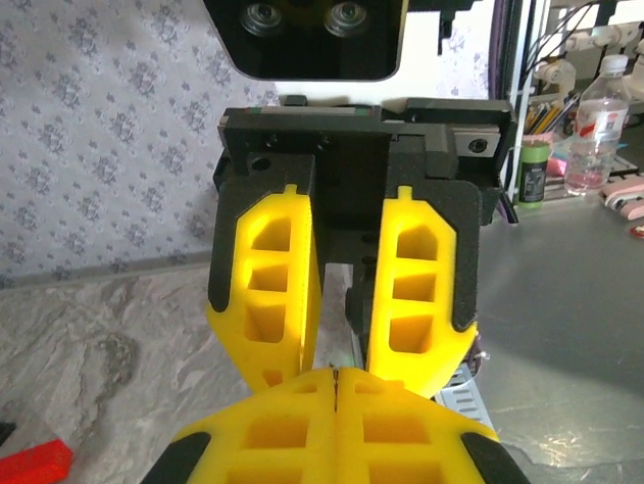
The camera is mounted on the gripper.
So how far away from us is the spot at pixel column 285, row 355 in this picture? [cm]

The spot at pixel column 285, row 355 appears at a camera distance of 9.9 centimeters.

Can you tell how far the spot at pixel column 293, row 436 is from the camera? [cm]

Relative to the camera, the spot at pixel column 293, row 436 sits at a depth of 7.2 centimeters.

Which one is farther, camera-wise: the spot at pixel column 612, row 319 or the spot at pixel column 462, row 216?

Of the spot at pixel column 612, row 319 and the spot at pixel column 462, row 216, the camera is farther from the spot at pixel column 612, row 319.

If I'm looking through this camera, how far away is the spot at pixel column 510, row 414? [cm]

The camera's distance to the spot at pixel column 510, row 414 comes out to 40.6 centimeters.

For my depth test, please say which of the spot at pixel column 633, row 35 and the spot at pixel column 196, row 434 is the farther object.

Depth comparison of the spot at pixel column 633, row 35 and the spot at pixel column 196, row 434: the farther is the spot at pixel column 633, row 35.

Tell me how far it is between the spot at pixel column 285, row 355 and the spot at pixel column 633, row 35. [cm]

Taking depth into account, the spot at pixel column 285, row 355 and the spot at pixel column 633, row 35 are 128.3 centimeters apart.

